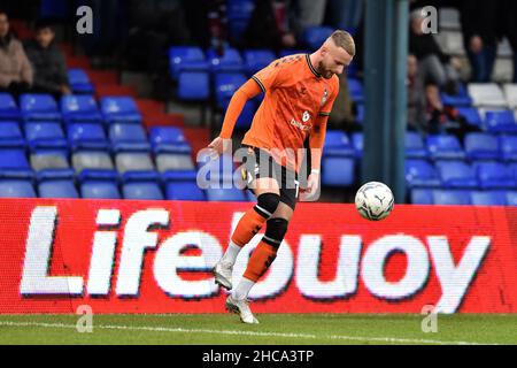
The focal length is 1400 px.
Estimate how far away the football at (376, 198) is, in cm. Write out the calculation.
Endpoints: (354, 201), (394, 201)
Physical size ≈ 30.1 cm
Size in pixels = 394 - 354 = 40 px
Depth = focal length × physical size / size in pixels = 1400 × 30.1 / 40 = 1053.5 cm
